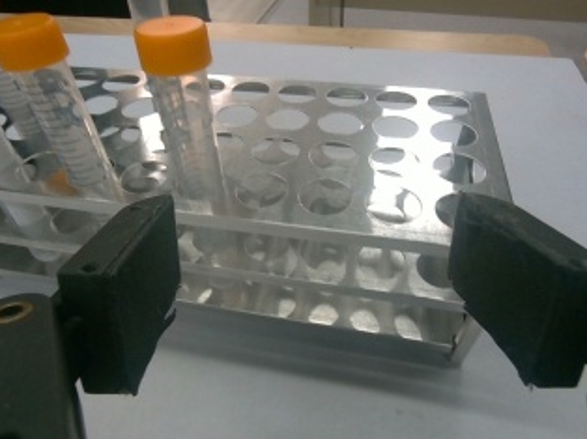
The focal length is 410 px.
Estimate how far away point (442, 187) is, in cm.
14.4
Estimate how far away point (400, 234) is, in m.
0.131
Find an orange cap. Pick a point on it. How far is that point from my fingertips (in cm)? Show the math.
Where the fingertips would meet: at (317, 247), depth: about 11.2 cm
Orange cap: at (171, 38), depth: about 11.1 cm
Forward = object depth - fingertip depth = 11.1 - 11.2 = -0.1 cm
Right of the fingertips: about -4.0 cm
Down from the fingertips: about -5.7 cm
Total distance = sqrt(forward^2 + right^2 + down^2) = sqrt((-0.1)^2 + (-4.0)^2 + (-5.7)^2) = 7.0 cm
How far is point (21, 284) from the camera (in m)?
0.215
